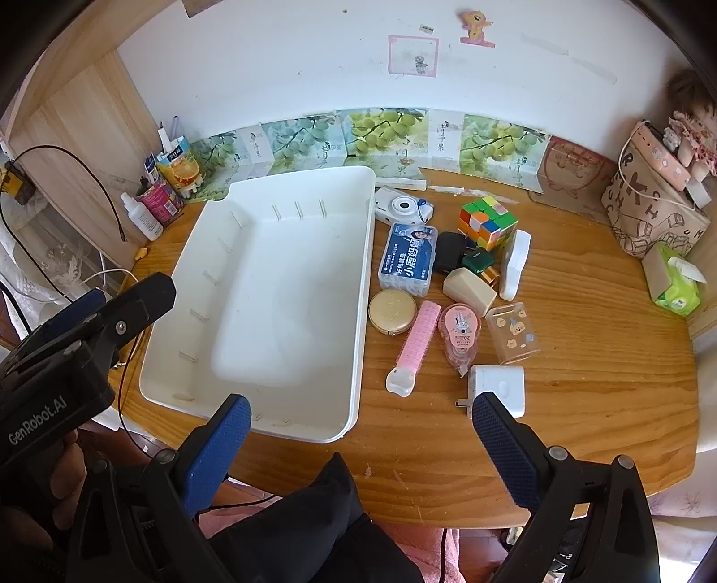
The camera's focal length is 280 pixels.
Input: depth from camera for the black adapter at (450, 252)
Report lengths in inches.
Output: 12.6
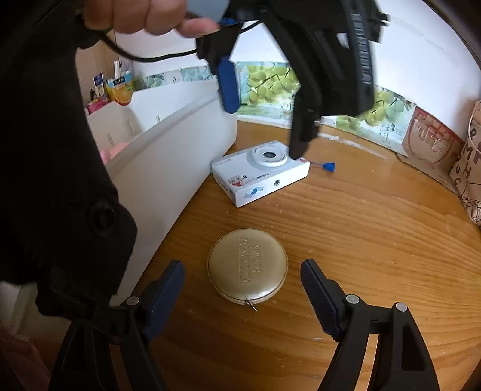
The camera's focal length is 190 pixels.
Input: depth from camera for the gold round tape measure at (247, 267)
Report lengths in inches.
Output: 4.5
